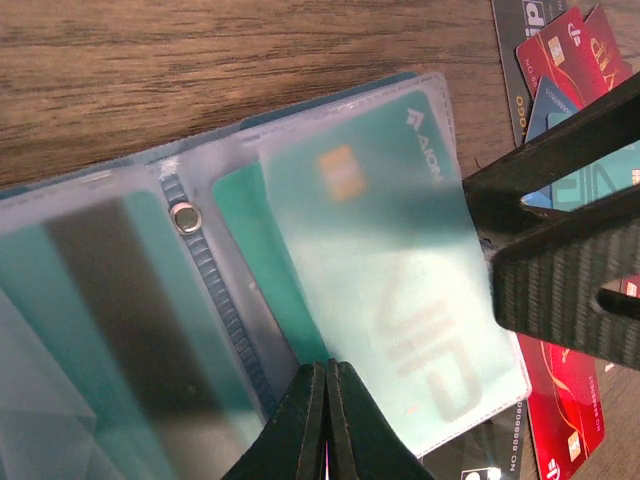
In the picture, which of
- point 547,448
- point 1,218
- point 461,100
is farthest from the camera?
point 547,448

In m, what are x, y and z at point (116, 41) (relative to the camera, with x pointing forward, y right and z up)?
(0.079, -0.042, 0.041)

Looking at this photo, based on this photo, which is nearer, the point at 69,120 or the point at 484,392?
the point at 69,120

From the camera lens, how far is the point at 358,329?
0.094m

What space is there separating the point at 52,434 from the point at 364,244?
2.72 inches

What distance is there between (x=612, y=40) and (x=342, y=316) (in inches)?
8.21

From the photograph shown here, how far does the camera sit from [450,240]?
0.098 meters

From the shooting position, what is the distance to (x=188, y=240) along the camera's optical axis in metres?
0.079

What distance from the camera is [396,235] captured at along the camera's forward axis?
0.307ft

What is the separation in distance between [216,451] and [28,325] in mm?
44

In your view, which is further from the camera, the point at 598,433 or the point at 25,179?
the point at 598,433

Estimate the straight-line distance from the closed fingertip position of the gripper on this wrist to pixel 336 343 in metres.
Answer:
0.012

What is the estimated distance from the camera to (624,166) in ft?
0.622

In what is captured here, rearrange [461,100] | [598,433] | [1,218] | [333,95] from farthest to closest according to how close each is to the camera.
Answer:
[598,433], [461,100], [333,95], [1,218]

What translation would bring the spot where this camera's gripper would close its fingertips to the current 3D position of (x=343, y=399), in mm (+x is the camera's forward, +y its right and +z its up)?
(-22, 3, 5)

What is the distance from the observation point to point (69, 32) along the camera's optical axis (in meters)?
0.075

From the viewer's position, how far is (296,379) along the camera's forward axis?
0.269ft

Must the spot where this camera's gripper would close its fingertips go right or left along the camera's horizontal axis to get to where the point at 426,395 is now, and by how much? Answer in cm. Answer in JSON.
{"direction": "right", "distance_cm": 2.6}

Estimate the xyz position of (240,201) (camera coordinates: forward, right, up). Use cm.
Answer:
(8.2, -1.8, 0.9)

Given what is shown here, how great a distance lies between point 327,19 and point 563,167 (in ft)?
0.235

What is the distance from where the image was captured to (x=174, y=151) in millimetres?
80

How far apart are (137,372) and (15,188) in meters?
0.040

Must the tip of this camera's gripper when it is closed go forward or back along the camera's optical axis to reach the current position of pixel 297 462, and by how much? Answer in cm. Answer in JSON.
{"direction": "back", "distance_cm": 4.1}

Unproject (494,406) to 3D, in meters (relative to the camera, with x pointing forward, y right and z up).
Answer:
(0.112, 0.049, -0.047)

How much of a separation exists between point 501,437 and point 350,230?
0.106 meters

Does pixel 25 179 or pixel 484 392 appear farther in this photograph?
pixel 484 392

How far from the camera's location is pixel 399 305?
3.79 inches
